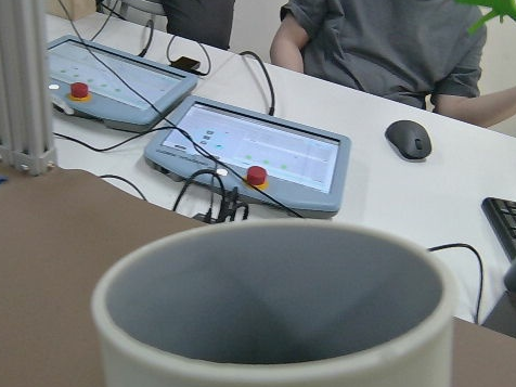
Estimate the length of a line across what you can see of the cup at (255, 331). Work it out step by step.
Physical span ≈ 7.5 cm
Edge pixels: (99, 331), (451, 331)
Span in the image = 451 - 99 = 352 px
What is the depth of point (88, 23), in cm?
114.2
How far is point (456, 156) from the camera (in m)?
0.937
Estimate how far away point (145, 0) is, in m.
1.470
